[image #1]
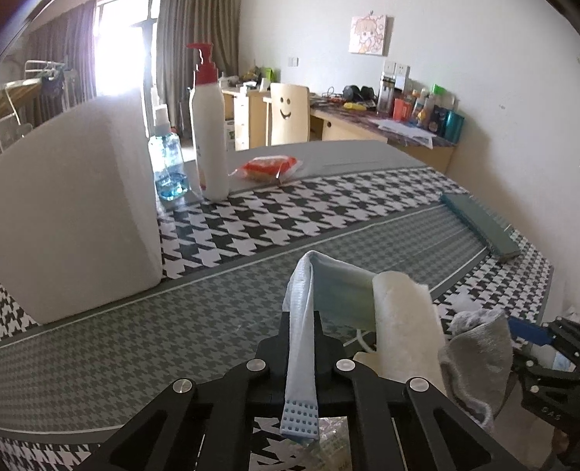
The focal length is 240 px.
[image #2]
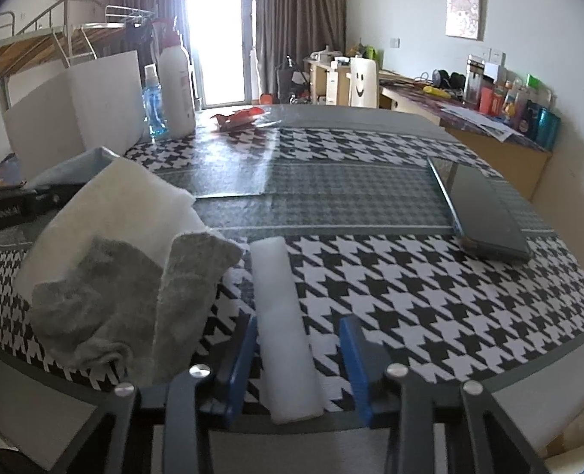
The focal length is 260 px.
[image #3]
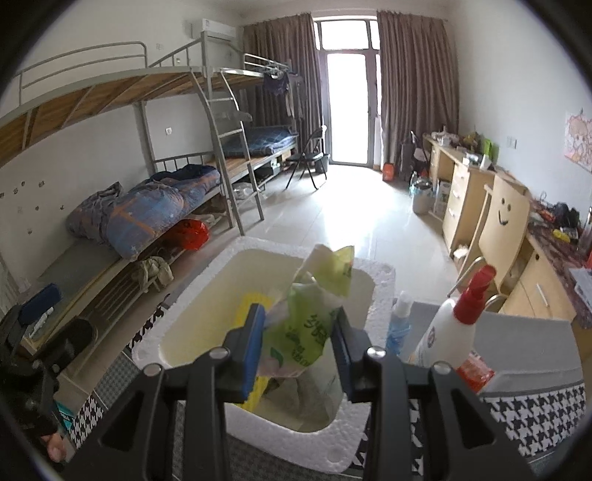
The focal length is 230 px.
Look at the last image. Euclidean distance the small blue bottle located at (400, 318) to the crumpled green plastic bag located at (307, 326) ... 16.1 cm
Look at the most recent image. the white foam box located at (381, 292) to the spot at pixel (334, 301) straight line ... 8.6 cm
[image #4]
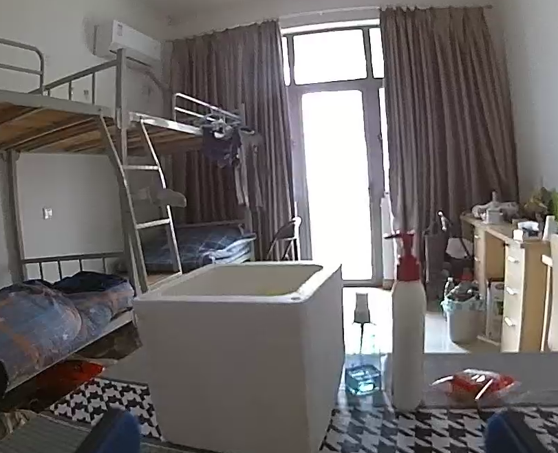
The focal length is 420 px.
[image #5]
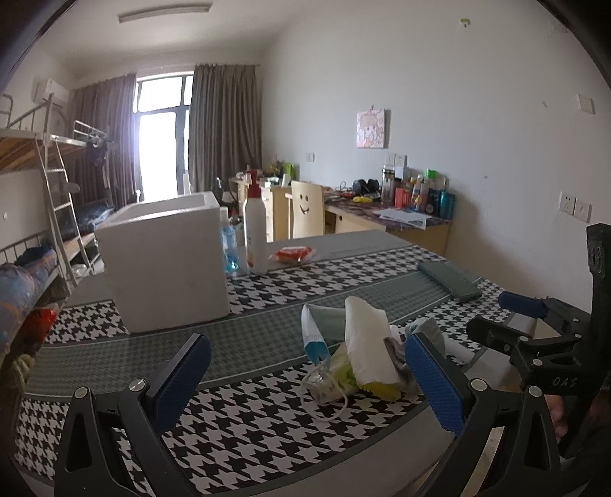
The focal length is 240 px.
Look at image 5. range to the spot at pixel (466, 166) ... 95.4 cm
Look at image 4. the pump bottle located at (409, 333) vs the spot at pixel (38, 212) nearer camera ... The pump bottle located at (409, 333)
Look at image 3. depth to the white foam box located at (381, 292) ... 16.8 cm
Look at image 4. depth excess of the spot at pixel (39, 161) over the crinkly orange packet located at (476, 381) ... 221.6 cm
